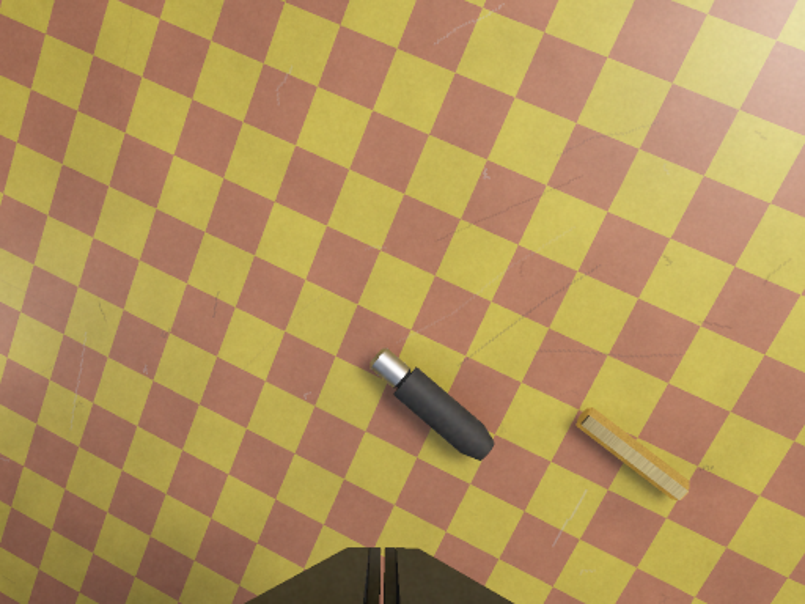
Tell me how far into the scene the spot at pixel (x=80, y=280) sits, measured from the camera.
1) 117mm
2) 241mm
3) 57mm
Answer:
2
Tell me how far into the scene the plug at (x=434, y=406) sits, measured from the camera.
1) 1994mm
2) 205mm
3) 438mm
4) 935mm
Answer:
2
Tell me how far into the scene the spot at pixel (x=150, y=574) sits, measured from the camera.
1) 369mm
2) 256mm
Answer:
2
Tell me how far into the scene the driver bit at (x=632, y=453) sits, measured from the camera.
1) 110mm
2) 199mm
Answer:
2
